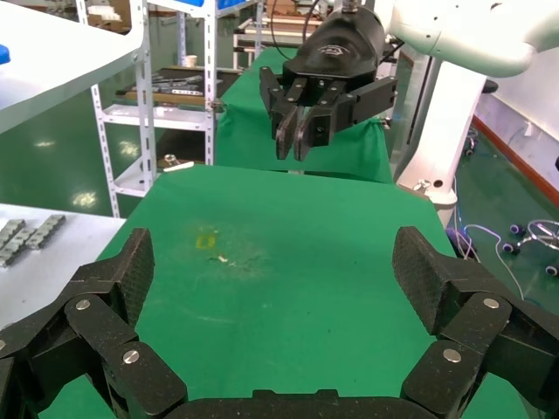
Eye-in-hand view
Q1. What distance separates the point at x=71, y=218 from the camera (centimeters)? A rough figure will do. Write numbers in words.
A1. eighty-six centimetres

Q2. how far away is the point at x=292, y=253 from the camera in this shot
(Unit: centimeters) A rough figure will do. Write numbers in words.
A2. sixty-six centimetres

Q3. Can you tell how far the point at x=444, y=73 is from the camera (centimeters)? A rough figure will do. Write numbers in words.
A3. one hundred seventy-five centimetres

Q4. Determine whether the point at x=553, y=243 is positioned at a distance of less than 460 centimetres from the camera. Write 1 for yes and 0 for no.
A4. 1

Q5. Hey, which is nearer the camera, the point at x=471, y=180 or the point at x=247, y=270?
A5. the point at x=247, y=270

Q6. From the camera, how far is the point at x=383, y=173 (centimeters)? A rough figure will do. Write numbers in words.
A6. one hundred thirty-seven centimetres

